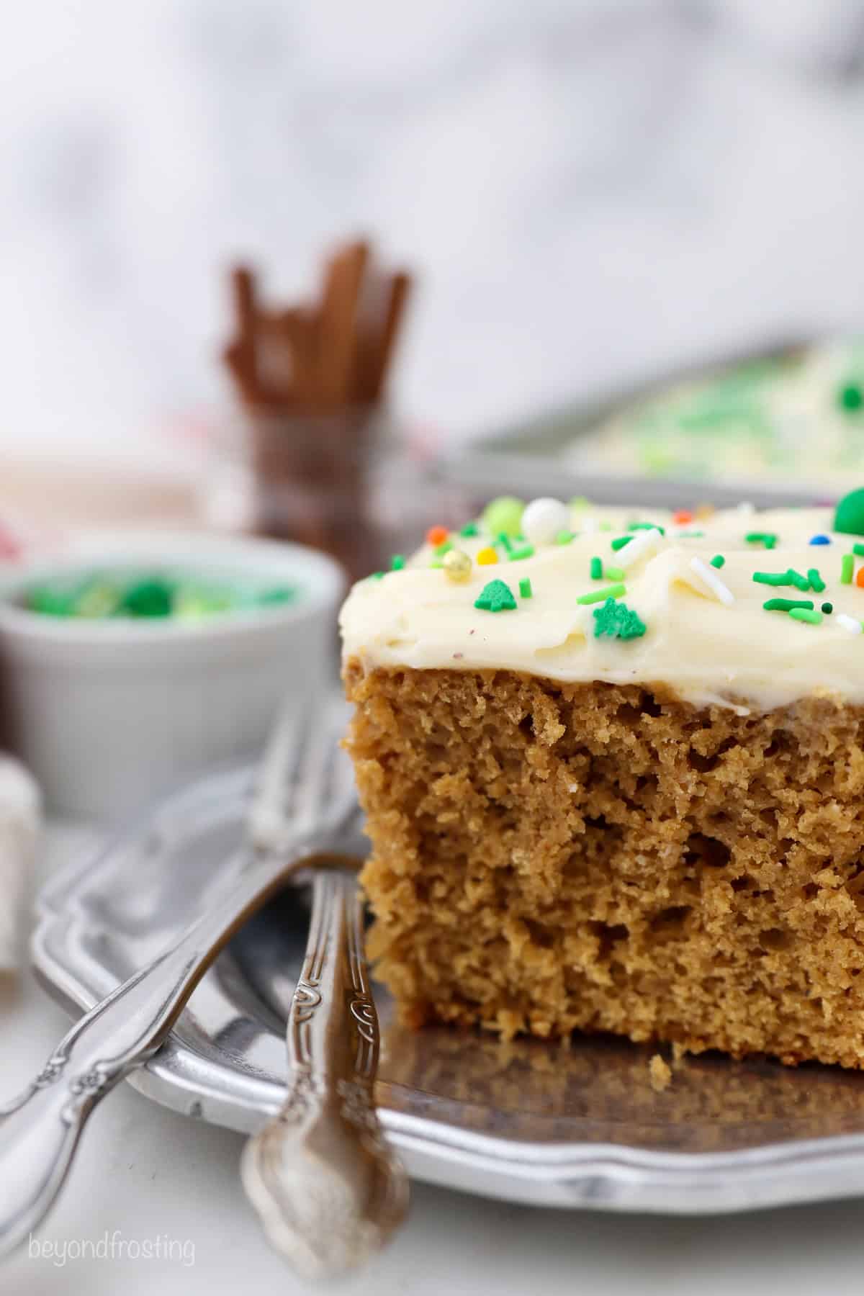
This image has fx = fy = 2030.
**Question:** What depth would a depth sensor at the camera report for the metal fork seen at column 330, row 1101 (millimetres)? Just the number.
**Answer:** 307

